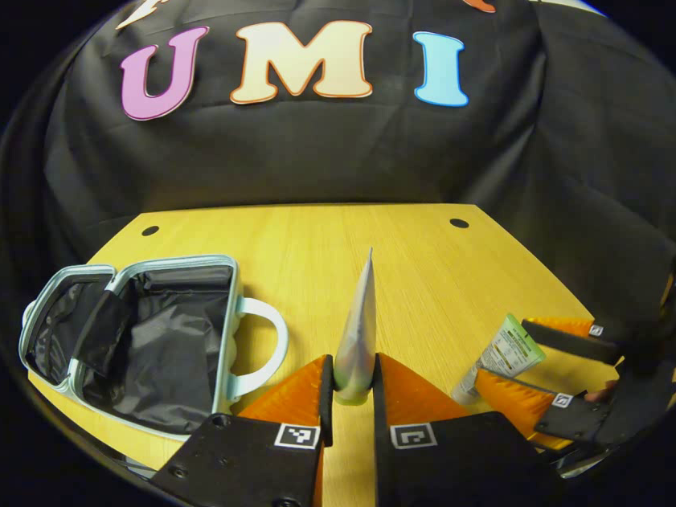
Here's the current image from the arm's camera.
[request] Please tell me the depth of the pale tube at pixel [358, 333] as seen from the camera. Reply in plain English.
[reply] I'd say 10.3 centimetres.
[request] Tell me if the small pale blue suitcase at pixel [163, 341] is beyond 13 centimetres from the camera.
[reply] yep
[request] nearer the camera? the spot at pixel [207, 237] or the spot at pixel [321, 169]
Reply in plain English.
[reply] It looks like the spot at pixel [207, 237] is nearer.
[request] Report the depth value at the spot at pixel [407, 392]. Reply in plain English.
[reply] 9.2 centimetres, roughly.
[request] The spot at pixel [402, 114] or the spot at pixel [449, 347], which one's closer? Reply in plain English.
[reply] Going with the spot at pixel [449, 347].
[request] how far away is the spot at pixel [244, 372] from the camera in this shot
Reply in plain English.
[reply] I'd estimate 26.4 centimetres.
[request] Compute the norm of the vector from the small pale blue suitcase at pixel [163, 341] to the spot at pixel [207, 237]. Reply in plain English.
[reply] They're about 31.6 centimetres apart.
